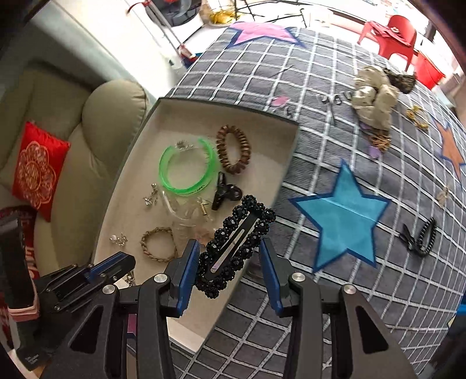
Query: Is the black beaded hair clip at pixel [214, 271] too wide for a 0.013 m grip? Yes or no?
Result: Yes
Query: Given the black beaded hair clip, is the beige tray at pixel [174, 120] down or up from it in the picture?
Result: up
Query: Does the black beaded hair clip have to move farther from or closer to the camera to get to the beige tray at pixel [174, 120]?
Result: farther
